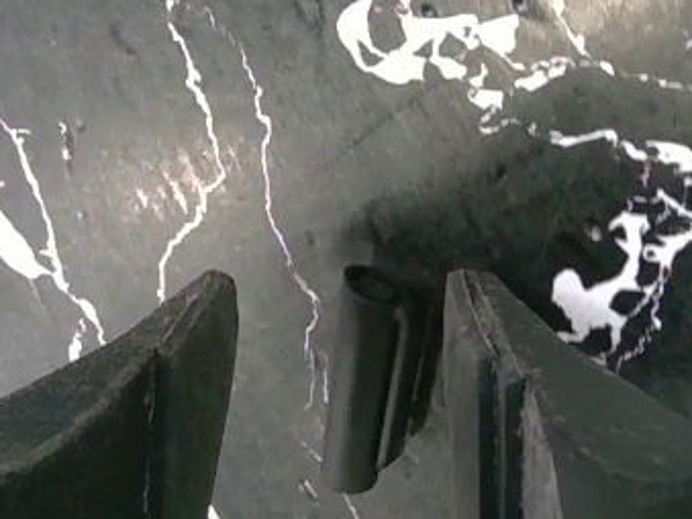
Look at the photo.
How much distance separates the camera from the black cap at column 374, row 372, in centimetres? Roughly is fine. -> The depth is 16 centimetres.
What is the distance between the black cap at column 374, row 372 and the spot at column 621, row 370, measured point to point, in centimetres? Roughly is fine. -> About 4 centimetres.
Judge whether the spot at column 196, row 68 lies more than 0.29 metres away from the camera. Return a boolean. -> False
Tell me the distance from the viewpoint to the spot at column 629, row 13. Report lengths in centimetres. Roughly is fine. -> Roughly 13 centimetres from the viewpoint.
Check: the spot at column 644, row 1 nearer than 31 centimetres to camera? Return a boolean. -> True
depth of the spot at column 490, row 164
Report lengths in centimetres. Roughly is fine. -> The spot at column 490, row 164 sits about 14 centimetres away.
